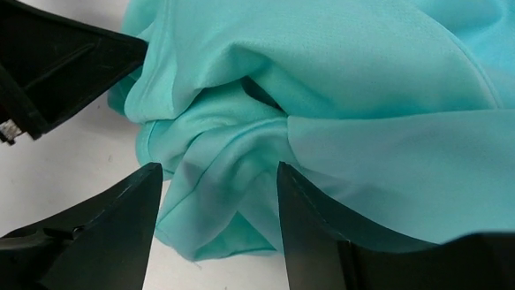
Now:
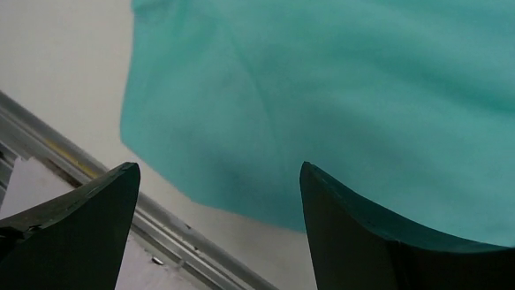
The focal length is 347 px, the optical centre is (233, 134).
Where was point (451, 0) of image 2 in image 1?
hidden
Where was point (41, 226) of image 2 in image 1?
on the gripper
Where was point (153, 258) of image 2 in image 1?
out of view
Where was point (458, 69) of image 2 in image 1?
hidden
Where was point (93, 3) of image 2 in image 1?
hidden
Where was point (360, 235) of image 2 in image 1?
on the gripper
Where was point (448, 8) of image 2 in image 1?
hidden
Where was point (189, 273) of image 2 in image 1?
out of view
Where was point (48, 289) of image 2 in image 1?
on the gripper
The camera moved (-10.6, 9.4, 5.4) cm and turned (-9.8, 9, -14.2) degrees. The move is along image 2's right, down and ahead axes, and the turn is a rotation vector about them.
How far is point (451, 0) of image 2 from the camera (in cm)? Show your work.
Same point in image 1: hidden, so can't triangulate
Depth ≈ 18.7 cm
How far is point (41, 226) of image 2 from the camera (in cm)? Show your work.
Same point in image 1: it moves with the camera, so can't triangulate
Depth ≈ 7.9 cm
